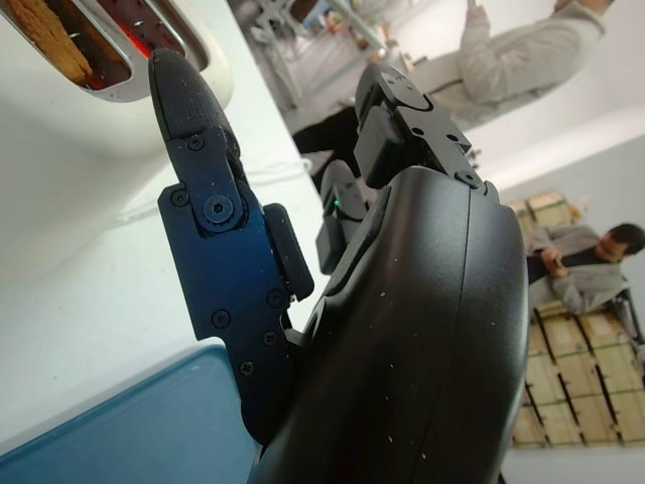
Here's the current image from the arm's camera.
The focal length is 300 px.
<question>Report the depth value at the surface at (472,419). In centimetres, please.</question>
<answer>5.2 centimetres.</answer>
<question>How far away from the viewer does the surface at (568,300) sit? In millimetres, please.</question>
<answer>2330 millimetres, roughly.</answer>
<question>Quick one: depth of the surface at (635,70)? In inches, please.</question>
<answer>That's 97.1 inches.</answer>
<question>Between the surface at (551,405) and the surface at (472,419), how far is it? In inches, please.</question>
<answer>Somewhere around 153.9 inches.</answer>
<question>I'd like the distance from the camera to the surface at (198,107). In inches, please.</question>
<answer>Close to 3.0 inches.</answer>
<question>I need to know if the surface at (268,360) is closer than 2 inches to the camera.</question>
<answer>No</answer>
